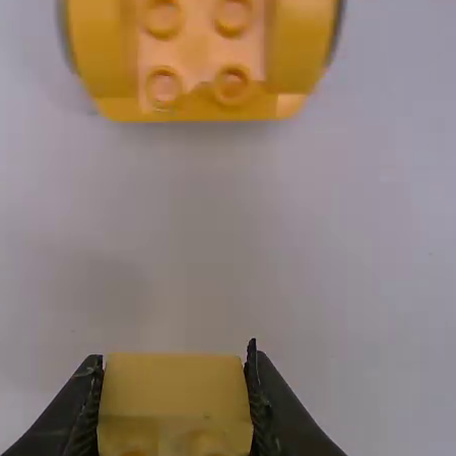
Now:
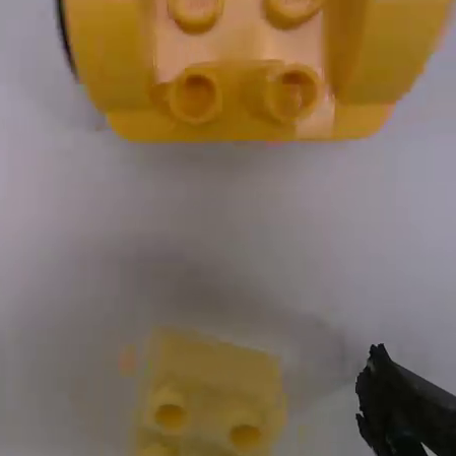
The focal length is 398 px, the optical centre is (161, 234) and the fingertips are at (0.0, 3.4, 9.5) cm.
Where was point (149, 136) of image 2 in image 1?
[130, 118]
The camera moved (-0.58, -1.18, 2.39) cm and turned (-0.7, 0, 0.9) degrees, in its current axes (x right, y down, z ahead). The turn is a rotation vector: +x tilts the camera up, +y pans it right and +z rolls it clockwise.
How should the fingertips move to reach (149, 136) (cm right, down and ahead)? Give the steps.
Same point in image 1: (130, 118)
Lens distortion: small
Corrected for the turn = (130, 118) rotated by (0.7, 0, -0.9) degrees = (128, 113)
Disparity in y = 113 - 136 = -23 px
Pixels from centre = 113 - 234 = -121 px
Depth = (focal length × move down - pixels from centre × move ahead) / disparity = (398 × (-1.18) - (-121) × 2.39) / (-23) = (-469.64 - (-289.19)) / (-23) = -180.45 / (-23) = 7.8 cm
Right of the camera = (x - centre x) × depth / focal length = (149 - 161) × 7.8 / 398 = -0.2 cm
Down from the camera = (y - centre y) × depth / focal length = (136 - 234) × 7.8 / 398 = -1.9 cm
From the fingertips = (right, down, depth) - fingertips = (-0.2, -1.9, 7.8) - (0.0, 3.4, 9.5) = (-0.2, -5.3, -1.7) cm
Between the fingers? no
